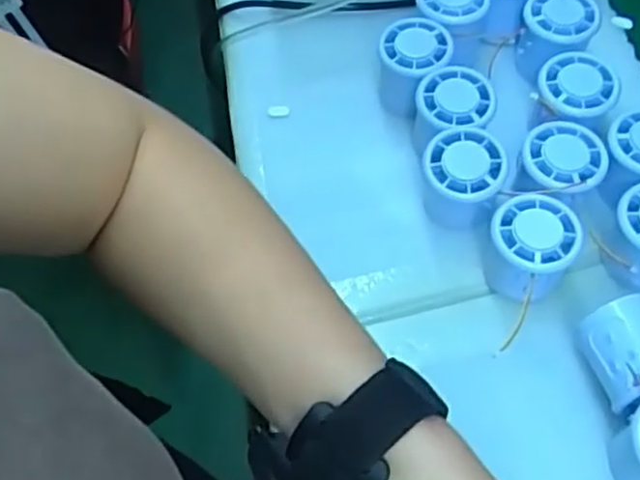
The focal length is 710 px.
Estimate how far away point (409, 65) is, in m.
0.534
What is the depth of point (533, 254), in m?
0.453
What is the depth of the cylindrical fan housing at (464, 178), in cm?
50.8
